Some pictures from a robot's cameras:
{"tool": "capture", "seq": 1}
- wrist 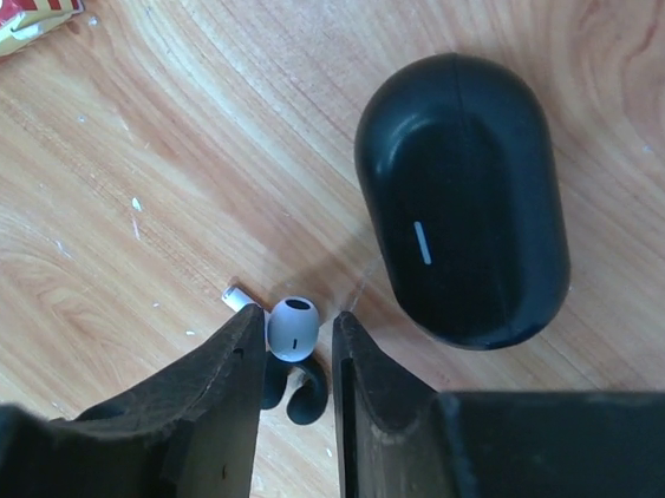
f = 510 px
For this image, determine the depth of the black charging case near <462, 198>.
Judging by eye, the black charging case near <462, 198> is 4.0 inches from the camera.
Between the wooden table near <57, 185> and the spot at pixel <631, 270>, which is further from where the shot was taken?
In this photo, of the spot at pixel <631, 270> and the wooden table near <57, 185>, the more distant one is the wooden table near <57, 185>.
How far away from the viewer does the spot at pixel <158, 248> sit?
The distance between the camera and the spot at pixel <158, 248> comes out to 6.2 inches.
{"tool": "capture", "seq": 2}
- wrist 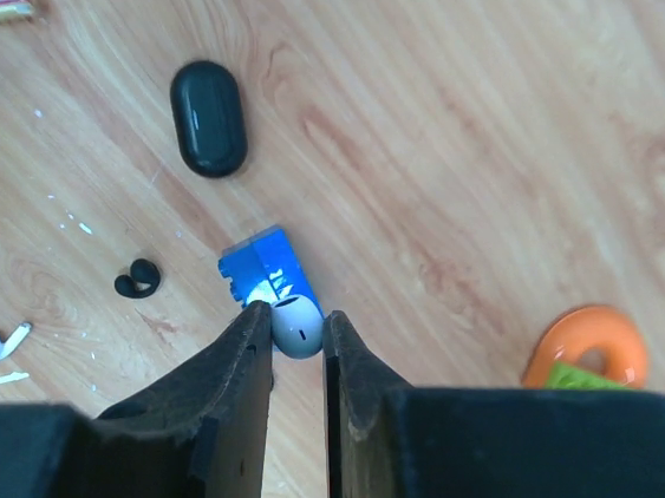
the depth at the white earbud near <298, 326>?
The distance between the lens and the white earbud near <298, 326> is 5.4 inches.
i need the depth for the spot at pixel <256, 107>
Seen from the camera, the spot at pixel <256, 107> lies at a depth of 12.2 inches.
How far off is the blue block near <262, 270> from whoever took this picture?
The camera is separated from the blue block near <262, 270> by 11.5 inches.
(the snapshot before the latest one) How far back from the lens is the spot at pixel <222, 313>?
The spot at pixel <222, 313> is at a depth of 6.4 inches.
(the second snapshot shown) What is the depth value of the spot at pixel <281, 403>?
The spot at pixel <281, 403> appears at a camera distance of 13.4 inches.
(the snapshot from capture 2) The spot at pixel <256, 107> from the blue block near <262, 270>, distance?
As the crow flies, the spot at pixel <256, 107> to the blue block near <262, 270> is 4.0 inches.
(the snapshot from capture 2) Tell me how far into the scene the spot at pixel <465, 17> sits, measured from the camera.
The estimated depth of the spot at pixel <465, 17> from the camera is 13.0 inches.
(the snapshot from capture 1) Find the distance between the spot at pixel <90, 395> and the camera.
The estimated depth of the spot at pixel <90, 395> from the camera is 8.1 inches.
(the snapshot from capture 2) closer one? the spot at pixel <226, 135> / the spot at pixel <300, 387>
In the depth comparison of the spot at pixel <226, 135> and the spot at pixel <300, 387>, the closer one is the spot at pixel <226, 135>.
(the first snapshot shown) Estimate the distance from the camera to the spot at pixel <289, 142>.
The distance from the camera to the spot at pixel <289, 142> is 5.1 inches.
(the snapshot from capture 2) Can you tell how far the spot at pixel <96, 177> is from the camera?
Relative to the camera, the spot at pixel <96, 177> sits at a depth of 11.7 inches.
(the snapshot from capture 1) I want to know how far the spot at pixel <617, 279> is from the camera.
The distance from the camera to the spot at pixel <617, 279> is 4.8 inches.
